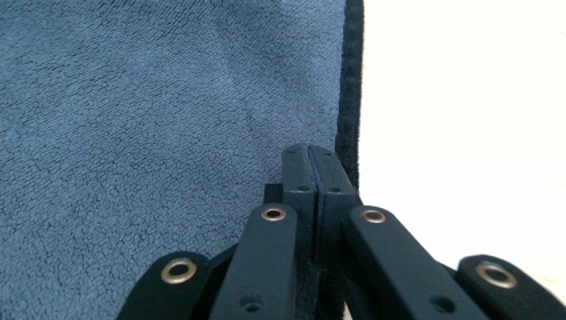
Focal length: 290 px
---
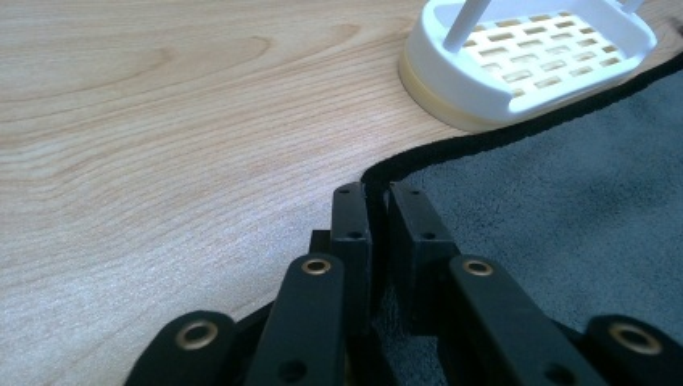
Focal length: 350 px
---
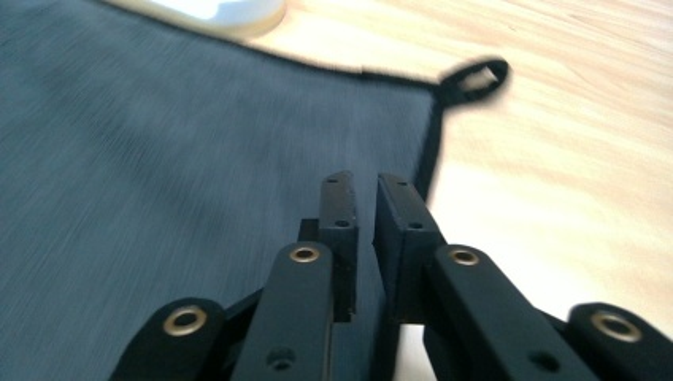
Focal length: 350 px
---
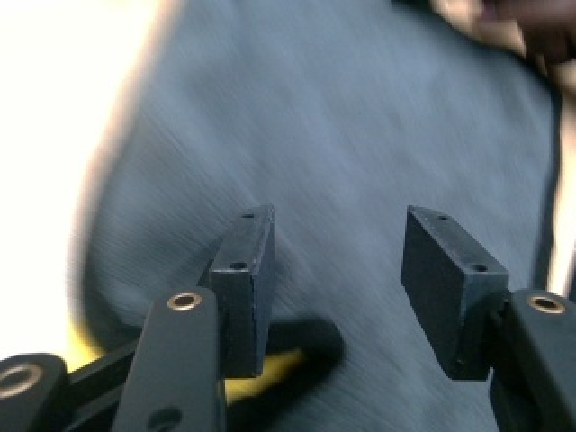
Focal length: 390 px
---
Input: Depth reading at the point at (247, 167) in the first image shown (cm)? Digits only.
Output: 9.6
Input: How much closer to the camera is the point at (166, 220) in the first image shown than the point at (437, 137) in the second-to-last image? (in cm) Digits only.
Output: 8.1
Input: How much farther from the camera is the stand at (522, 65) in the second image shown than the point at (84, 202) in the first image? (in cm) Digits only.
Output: 8.6
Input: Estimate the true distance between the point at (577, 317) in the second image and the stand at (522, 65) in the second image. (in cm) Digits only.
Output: 12.9
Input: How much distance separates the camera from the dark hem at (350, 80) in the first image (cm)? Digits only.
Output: 13.3
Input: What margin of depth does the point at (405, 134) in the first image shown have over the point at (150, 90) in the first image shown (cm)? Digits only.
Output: 3.0
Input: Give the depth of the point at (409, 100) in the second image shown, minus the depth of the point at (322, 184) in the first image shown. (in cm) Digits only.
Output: 8.0
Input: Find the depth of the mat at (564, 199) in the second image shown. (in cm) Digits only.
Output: 13.1
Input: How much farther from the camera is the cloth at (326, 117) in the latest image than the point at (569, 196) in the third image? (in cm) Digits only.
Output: 6.2
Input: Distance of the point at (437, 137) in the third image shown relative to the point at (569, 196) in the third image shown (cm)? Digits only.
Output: 6.5
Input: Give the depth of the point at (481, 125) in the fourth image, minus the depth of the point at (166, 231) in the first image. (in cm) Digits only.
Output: 17.4
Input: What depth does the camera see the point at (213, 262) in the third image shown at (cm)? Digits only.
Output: 11.2
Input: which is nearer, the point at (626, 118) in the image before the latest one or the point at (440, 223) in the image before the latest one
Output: point at (440, 223) in the image before the latest one
